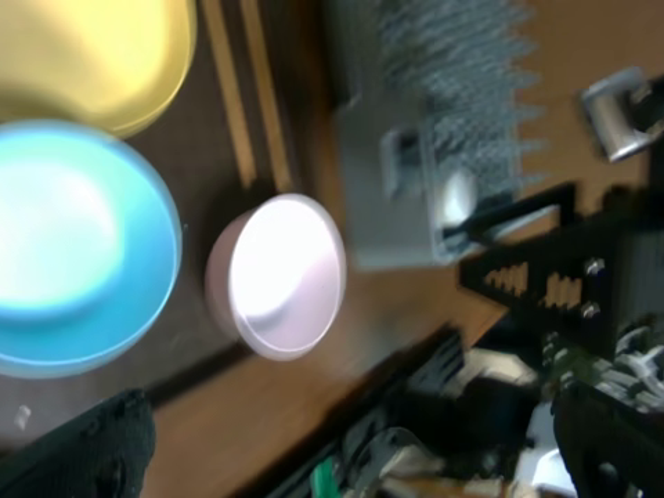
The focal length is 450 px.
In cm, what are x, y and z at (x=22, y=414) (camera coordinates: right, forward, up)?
(-16.8, 24.8, -9.0)

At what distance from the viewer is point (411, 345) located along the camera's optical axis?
22.68 inches

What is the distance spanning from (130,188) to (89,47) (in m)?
0.095

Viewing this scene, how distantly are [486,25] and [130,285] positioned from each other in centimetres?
58.1

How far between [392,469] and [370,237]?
0.258m

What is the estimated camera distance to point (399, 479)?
488mm

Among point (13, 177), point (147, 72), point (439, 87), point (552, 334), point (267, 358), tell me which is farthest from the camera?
point (439, 87)

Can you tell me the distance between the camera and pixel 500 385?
42.4 centimetres

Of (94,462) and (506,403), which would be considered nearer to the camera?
(94,462)

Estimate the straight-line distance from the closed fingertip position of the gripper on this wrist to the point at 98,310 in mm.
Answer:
219

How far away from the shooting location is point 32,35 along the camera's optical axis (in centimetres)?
25.4

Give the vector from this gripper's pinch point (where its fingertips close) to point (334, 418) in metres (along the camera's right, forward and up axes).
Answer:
(0.000, 0.359, -0.138)

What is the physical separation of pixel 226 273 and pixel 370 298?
23.4 centimetres

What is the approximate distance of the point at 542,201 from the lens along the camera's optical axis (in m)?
0.293

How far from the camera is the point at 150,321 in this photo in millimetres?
256

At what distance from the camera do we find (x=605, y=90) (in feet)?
0.697

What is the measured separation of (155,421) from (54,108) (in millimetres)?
207

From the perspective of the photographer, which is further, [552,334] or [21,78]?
[21,78]

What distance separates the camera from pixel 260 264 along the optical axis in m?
0.375

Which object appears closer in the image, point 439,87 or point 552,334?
point 552,334

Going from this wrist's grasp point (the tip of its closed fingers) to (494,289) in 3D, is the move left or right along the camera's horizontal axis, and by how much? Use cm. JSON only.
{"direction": "right", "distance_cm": 7.9}

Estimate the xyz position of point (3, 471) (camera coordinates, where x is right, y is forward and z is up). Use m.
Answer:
(-0.045, 0.062, -0.030)

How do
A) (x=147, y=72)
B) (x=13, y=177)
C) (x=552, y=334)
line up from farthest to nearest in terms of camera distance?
(x=147, y=72) > (x=13, y=177) > (x=552, y=334)

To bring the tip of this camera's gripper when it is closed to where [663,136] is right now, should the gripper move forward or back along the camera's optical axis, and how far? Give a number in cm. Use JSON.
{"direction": "forward", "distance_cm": 11.2}

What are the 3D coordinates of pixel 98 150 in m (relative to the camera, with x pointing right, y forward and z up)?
(-0.123, 0.242, 0.053)

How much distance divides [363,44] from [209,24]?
148 mm

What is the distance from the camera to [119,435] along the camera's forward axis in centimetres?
8.4
